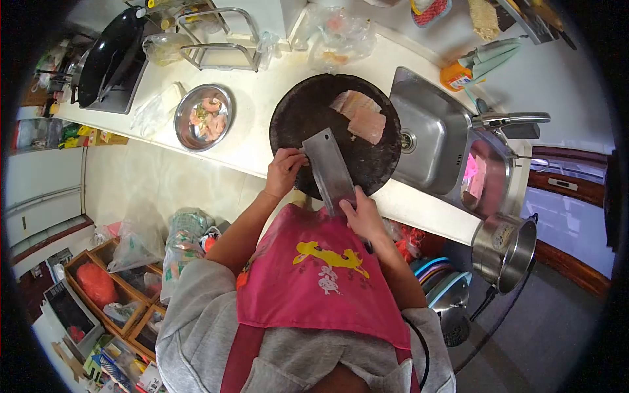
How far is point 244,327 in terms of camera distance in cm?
18.9

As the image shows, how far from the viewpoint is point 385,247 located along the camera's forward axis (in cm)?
40.2

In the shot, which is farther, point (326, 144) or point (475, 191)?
point (475, 191)

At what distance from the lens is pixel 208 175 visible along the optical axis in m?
1.429

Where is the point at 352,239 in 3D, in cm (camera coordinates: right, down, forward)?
(9.9, 10.1, 50.8)

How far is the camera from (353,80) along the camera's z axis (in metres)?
0.493

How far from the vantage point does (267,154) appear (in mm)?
567

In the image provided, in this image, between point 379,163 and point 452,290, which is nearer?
point 379,163

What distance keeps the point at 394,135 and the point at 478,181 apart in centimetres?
65.2

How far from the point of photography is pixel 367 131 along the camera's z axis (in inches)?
19.65

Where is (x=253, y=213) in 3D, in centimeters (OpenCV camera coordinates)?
(-13.6, 3.0, 43.2)

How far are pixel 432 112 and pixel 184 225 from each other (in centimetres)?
162.2

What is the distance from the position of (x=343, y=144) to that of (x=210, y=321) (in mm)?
494

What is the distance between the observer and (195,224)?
48.98 inches

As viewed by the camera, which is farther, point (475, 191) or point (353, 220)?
point (475, 191)

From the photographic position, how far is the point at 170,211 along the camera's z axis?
4.533 ft

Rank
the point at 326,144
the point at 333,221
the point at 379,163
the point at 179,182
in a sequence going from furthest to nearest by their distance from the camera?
the point at 179,182 → the point at 333,221 → the point at 379,163 → the point at 326,144

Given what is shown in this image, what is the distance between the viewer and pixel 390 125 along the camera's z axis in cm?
51.3

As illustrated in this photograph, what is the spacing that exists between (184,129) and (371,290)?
2.188ft

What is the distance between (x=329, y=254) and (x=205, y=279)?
0.244 metres

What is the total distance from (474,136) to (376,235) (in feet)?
2.177

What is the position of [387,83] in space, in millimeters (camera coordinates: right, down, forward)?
(224, -356, 511)

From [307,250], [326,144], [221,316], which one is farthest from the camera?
[326,144]
